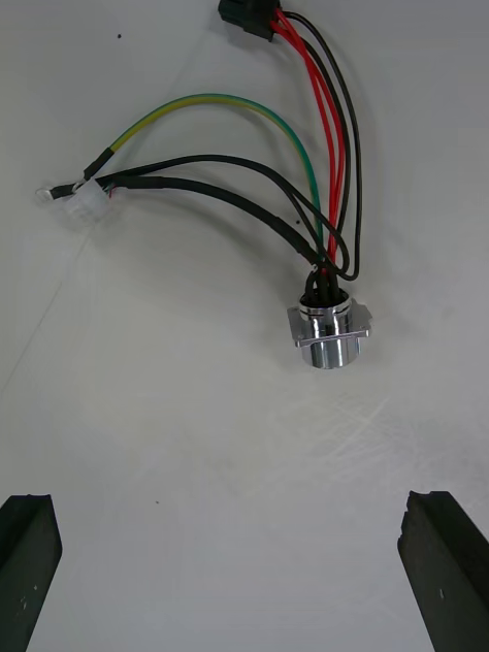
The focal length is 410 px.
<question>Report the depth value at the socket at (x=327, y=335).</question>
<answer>Maybe 17.8 centimeters.</answer>
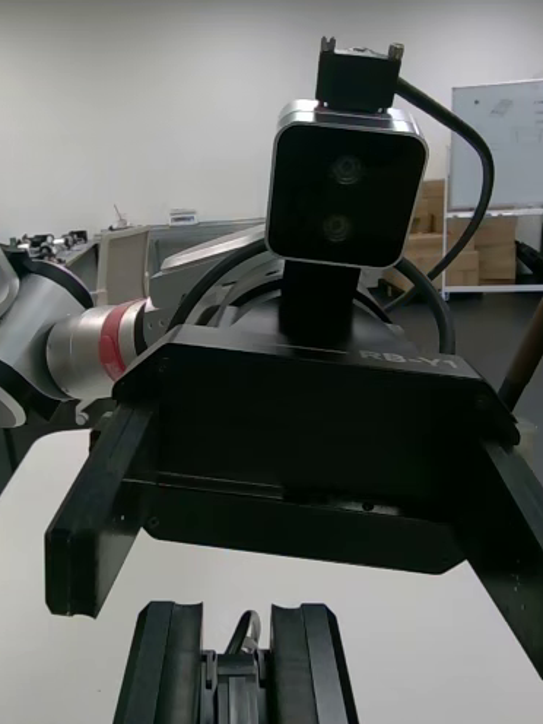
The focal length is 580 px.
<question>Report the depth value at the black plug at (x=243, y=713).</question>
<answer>Maybe 7.6 centimeters.</answer>
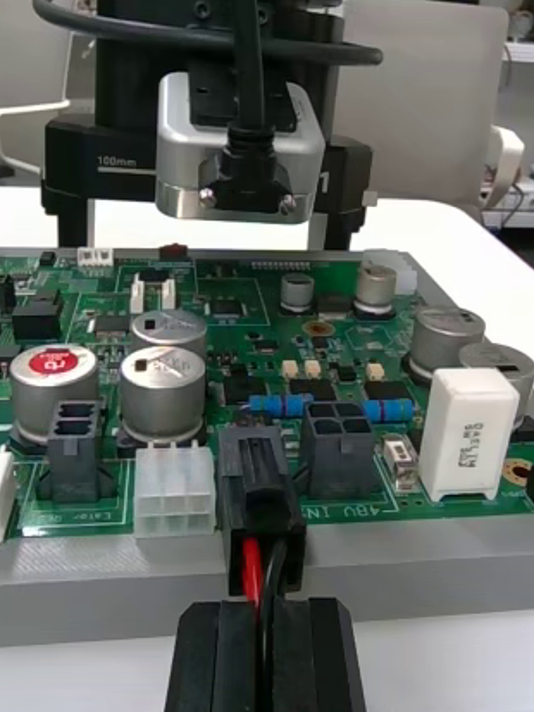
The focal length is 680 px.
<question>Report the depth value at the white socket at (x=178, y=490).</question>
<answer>Maybe 11.9 centimeters.</answer>
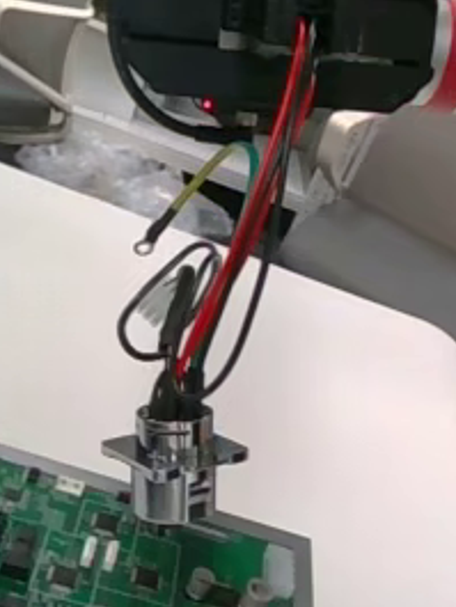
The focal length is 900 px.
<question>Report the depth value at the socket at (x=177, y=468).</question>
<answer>Maybe 35.3 centimeters.</answer>
